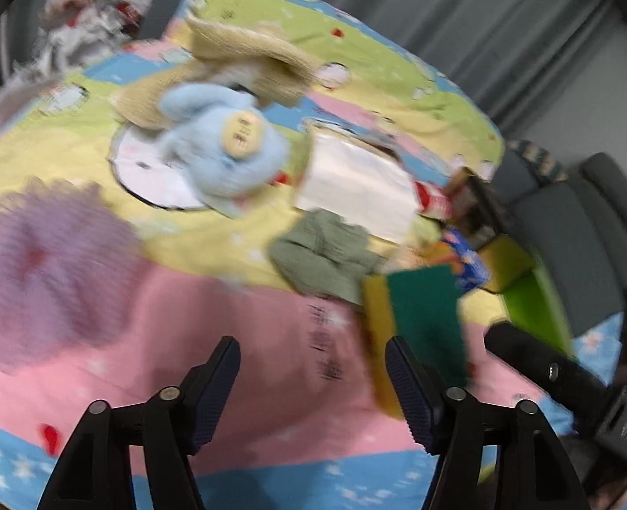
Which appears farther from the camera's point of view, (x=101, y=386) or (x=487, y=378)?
(x=487, y=378)

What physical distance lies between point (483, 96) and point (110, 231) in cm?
146.8

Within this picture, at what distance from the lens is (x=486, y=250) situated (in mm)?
275

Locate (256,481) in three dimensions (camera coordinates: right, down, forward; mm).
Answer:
(-29, 114, 98)

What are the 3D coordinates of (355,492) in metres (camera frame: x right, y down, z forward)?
(0.025, 0.142, 0.114)

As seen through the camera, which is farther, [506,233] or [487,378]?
[506,233]

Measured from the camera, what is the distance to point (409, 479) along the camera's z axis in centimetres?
12.6

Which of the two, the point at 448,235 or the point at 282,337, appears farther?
the point at 448,235

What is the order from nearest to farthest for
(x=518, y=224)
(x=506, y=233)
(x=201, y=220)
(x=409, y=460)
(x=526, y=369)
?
(x=526, y=369)
(x=409, y=460)
(x=201, y=220)
(x=506, y=233)
(x=518, y=224)

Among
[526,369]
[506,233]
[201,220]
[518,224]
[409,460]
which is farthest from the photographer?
[518,224]

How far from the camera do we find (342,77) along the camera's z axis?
1.643 ft

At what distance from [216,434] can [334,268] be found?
129 millimetres

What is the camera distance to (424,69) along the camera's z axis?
0.554 meters

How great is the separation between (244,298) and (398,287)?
95mm

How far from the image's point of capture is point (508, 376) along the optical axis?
9.78 inches

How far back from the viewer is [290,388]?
0.141 m

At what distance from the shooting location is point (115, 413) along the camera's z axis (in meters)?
0.058

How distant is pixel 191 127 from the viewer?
0.154m

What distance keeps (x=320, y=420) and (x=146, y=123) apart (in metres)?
0.246

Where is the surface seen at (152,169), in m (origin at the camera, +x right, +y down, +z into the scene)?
(-0.133, -0.073, 0.188)

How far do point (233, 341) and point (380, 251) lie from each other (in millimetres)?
189

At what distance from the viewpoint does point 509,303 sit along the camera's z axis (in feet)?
1.100

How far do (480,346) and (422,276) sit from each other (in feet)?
0.614
